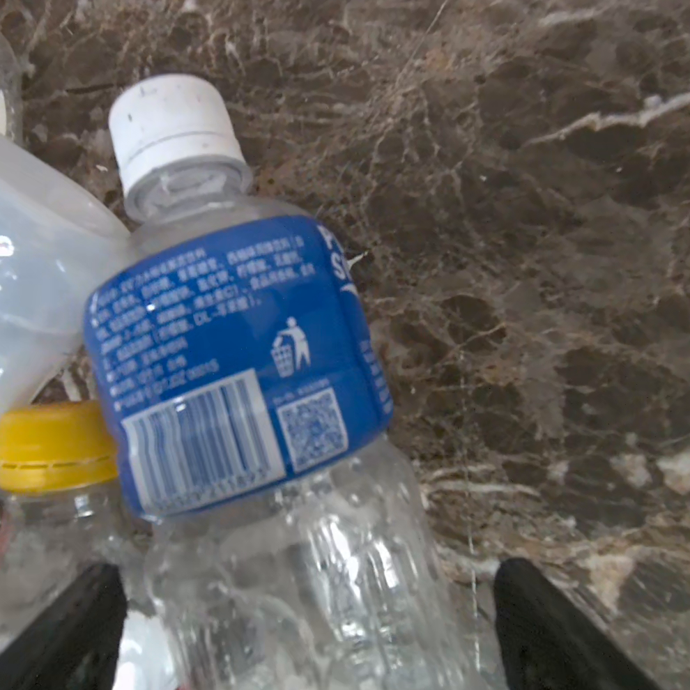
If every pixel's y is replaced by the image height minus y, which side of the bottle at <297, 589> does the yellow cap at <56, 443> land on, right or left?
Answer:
left
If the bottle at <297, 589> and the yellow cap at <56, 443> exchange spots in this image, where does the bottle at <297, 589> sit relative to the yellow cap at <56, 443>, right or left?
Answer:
left
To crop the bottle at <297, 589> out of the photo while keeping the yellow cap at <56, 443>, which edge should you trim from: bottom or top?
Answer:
bottom
